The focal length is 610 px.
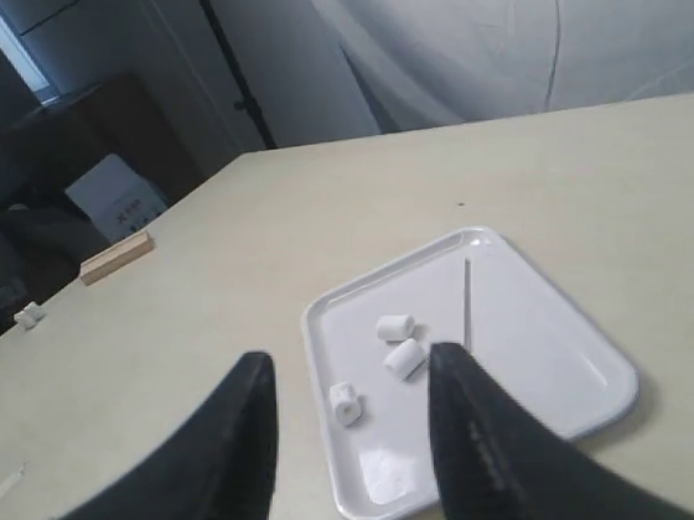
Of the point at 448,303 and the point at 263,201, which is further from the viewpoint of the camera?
the point at 263,201

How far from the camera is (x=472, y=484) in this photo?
0.279ft

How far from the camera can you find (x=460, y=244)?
56.2 cm

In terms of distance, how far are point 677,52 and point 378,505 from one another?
0.58 meters

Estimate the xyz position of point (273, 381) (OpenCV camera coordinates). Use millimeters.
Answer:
(-13, 22, 112)

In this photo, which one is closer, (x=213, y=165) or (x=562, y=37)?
(x=562, y=37)

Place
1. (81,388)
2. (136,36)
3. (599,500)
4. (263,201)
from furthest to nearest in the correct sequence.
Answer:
(136,36) → (263,201) → (81,388) → (599,500)

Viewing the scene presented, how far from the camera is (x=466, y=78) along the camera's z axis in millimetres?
875

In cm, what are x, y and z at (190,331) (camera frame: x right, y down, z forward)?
(-16.3, 7.4, 64.0)

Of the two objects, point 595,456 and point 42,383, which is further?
point 42,383

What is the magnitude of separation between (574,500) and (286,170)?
893 millimetres

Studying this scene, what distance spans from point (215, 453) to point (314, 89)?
1.37 m

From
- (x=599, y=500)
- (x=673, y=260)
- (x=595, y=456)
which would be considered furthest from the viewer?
(x=673, y=260)

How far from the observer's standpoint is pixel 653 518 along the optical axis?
62mm

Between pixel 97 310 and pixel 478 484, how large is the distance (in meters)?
0.78

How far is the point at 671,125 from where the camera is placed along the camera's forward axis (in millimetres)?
589

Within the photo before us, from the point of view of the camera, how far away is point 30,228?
1.96 m

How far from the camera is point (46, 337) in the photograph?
77.8 centimetres

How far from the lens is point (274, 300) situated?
0.62 metres

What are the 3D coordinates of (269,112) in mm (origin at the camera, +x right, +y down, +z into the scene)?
(-200, -382, 1558)

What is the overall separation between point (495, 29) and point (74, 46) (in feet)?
6.08

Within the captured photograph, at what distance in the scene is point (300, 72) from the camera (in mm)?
1378

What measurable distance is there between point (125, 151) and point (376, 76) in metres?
1.37
